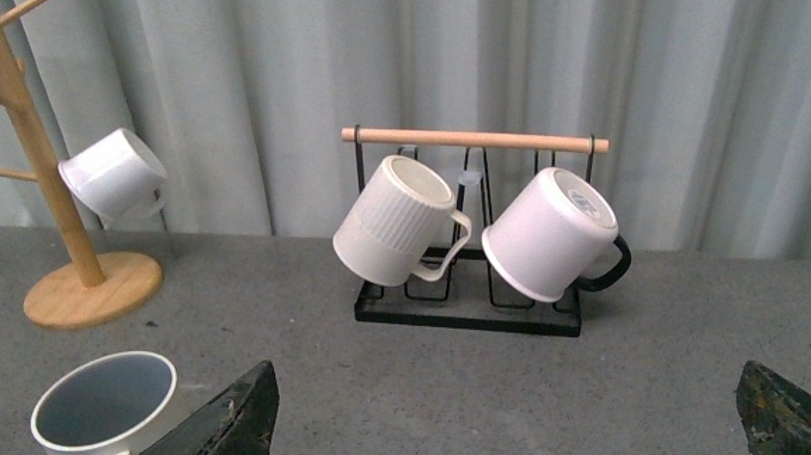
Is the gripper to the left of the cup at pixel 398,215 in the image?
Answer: No.
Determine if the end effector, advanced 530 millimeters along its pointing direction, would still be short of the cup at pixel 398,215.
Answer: No.
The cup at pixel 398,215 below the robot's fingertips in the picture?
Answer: No.
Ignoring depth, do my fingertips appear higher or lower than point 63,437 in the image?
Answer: Higher.
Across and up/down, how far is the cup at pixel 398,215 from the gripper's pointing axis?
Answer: 54 millimeters to the left; 143 millimeters down.
